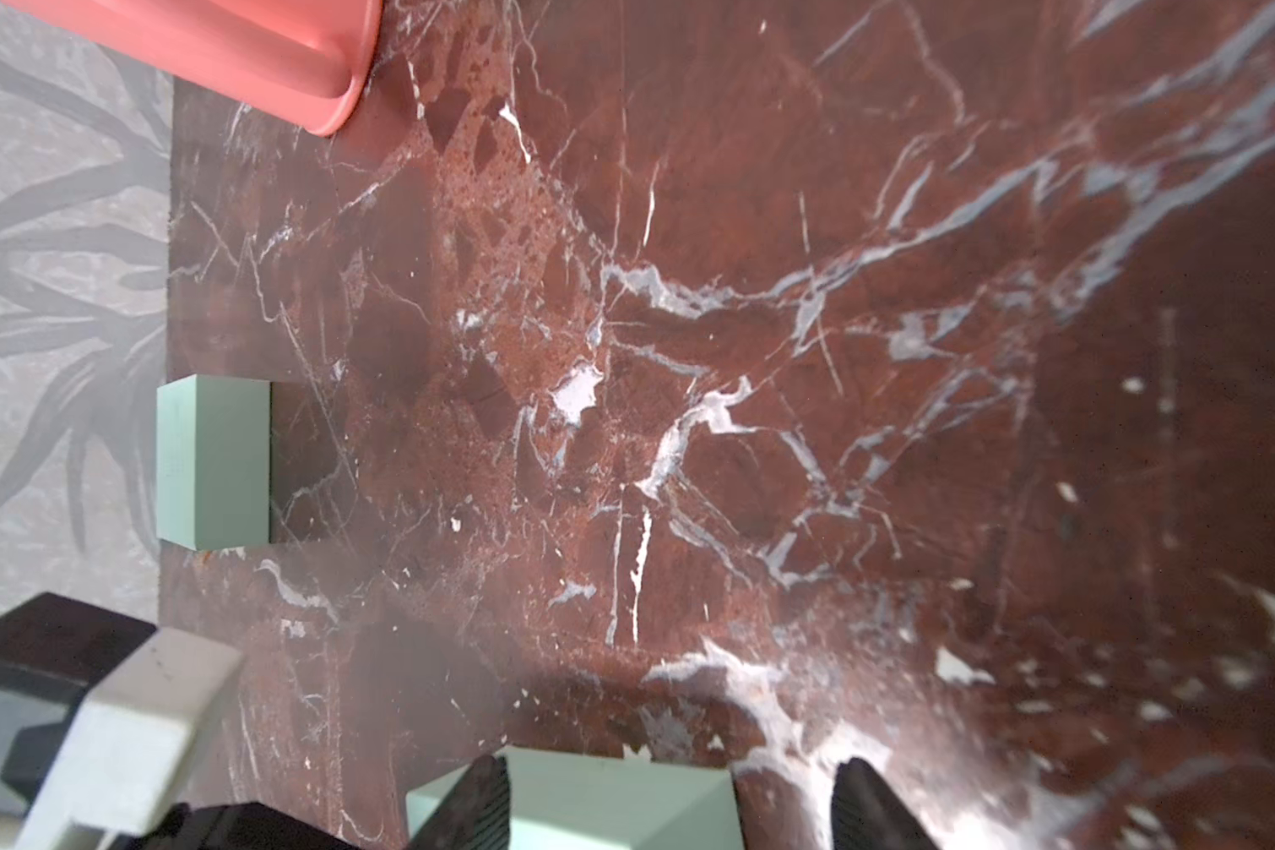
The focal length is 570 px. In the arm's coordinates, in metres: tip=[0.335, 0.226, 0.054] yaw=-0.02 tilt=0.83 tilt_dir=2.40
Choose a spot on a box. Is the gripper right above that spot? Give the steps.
Box: at (619, 841)
Where the gripper would land: (794, 702)
Gap right in the image ≈ -0.020 m
Gap up in the image ≈ -0.020 m
Image right, in the arm's axes = (cos(yaw), sin(yaw)) = (cos(-0.02), sin(-0.02)) = (1.000, -0.020)
Image up, in the arm's axes = (-sin(yaw), cos(yaw)) = (0.020, 1.000)
Move = gap right × image right + gap up × image up = -0.020 × (1.000, -0.020) + (-0.020) × (0.020, 1.000) = (-0.020, -0.020) m
Goal = tip + move = (0.335, 0.226) + (-0.020, -0.020) = (0.315, 0.206) m
Distance to move = √((-0.020)² + (-0.020)²) = 0.028 m
Lined up (within 0.02 m)? 0.028 ≥ 0.02, so no
